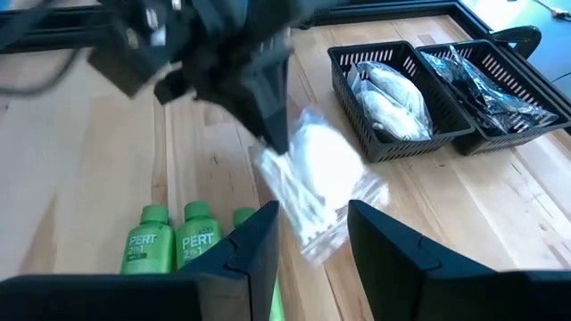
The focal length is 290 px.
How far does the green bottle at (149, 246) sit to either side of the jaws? 12.6 centimetres to the left.
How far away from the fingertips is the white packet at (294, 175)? Roughly 11.5 centimetres.
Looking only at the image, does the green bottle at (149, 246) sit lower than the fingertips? Yes.
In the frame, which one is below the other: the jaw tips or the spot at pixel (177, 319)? The spot at pixel (177, 319).
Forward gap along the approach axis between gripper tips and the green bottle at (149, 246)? Roughly 9.7 centimetres.
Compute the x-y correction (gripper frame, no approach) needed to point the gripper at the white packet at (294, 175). 0.9 centimetres to the left / 3.4 centimetres down.
